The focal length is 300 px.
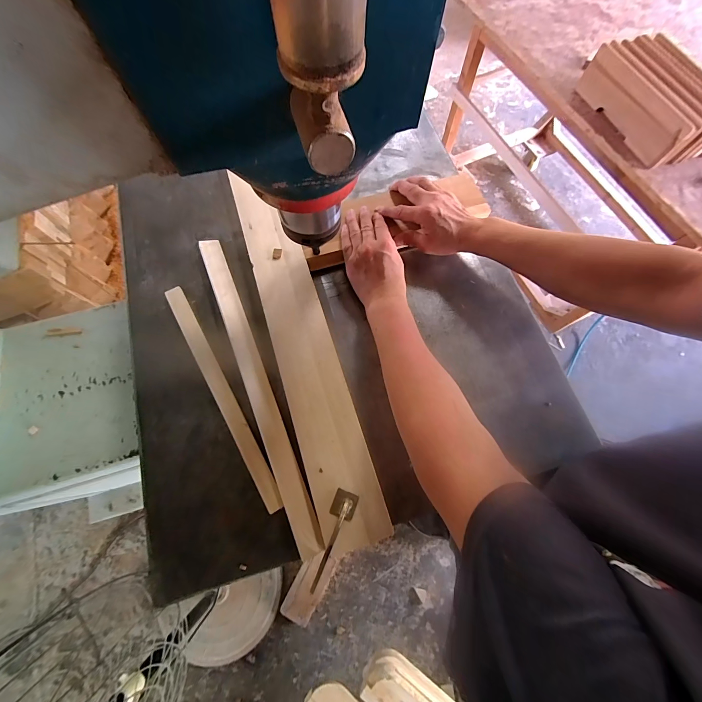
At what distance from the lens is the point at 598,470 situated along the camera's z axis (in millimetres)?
301

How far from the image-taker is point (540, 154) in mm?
1620

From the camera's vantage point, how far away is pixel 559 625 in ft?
0.522

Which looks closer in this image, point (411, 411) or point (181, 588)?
point (411, 411)

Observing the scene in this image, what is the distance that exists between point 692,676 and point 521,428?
31.1cm

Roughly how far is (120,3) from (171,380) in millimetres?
389

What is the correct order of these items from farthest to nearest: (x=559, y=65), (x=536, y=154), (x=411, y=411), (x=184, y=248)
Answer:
(x=536, y=154) > (x=559, y=65) > (x=184, y=248) > (x=411, y=411)

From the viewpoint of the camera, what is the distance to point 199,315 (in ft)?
1.506

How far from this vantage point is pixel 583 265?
37.0 centimetres

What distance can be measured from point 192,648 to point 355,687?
0.565m

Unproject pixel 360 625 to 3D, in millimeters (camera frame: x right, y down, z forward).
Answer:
(36, 1016, 1120)

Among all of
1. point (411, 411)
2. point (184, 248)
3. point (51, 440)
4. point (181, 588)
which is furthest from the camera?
point (51, 440)

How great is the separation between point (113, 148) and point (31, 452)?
0.740 meters

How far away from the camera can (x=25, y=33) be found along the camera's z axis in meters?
0.134

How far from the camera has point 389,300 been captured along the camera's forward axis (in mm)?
414

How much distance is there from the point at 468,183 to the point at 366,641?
4.840ft

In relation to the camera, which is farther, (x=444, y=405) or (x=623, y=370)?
(x=623, y=370)

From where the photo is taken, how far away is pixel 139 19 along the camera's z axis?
0.142 m

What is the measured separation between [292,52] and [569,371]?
5.368 ft

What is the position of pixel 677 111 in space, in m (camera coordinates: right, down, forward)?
(0.727, -0.533, 0.674)

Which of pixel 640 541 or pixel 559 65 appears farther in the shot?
pixel 559 65

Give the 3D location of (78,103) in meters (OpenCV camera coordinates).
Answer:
(-0.146, -0.132, 0.162)

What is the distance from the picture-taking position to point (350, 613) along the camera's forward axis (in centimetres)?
111.8
